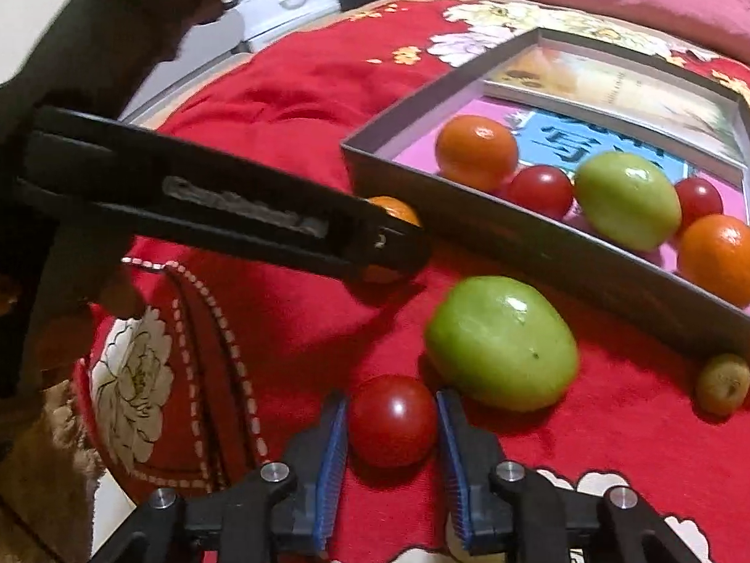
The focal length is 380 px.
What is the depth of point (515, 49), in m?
0.275
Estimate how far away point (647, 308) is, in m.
0.119
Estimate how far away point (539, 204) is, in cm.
14.8
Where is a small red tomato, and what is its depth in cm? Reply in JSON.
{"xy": [393, 421], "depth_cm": 10.4}
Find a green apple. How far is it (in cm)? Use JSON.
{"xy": [501, 342], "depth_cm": 11.1}
